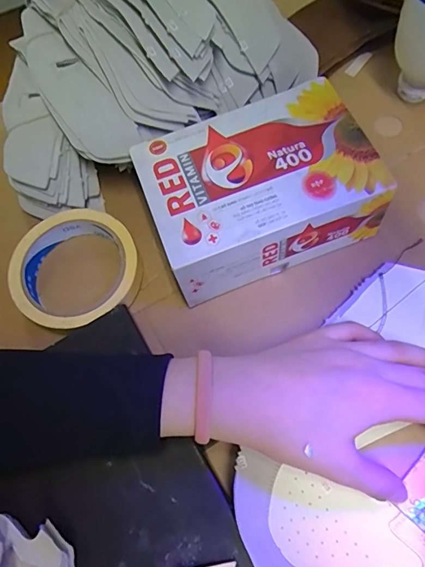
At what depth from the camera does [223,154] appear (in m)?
0.297

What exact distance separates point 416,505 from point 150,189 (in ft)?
0.864

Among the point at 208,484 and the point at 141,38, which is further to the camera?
the point at 141,38

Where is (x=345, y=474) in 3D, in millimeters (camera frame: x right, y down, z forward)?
(74, 106, 234)

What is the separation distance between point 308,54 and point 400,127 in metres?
0.105

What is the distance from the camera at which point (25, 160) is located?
34.6cm

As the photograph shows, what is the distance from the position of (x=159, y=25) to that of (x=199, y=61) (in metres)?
0.035

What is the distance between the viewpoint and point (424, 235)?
0.327 m

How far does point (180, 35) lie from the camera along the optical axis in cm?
29.7

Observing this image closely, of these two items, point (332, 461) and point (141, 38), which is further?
point (141, 38)

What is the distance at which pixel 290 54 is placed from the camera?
1.172ft

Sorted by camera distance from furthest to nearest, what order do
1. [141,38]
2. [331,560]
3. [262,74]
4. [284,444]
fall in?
1. [262,74]
2. [141,38]
3. [331,560]
4. [284,444]

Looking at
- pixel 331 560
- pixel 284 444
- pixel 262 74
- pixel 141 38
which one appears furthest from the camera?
pixel 262 74

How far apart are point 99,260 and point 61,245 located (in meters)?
0.036

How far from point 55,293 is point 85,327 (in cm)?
5.8

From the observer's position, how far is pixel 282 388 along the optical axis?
23.9 centimetres

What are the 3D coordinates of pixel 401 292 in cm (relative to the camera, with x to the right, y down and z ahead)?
(13.8, 0.7, 30.9)

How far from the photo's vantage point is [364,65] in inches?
15.81

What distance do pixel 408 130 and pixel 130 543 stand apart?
38.4 centimetres

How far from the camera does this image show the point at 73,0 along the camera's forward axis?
328 millimetres

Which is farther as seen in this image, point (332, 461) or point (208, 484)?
point (208, 484)

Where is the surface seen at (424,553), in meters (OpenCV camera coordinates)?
(0.125, 0.159, 0.249)

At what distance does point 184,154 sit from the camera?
11.85 inches
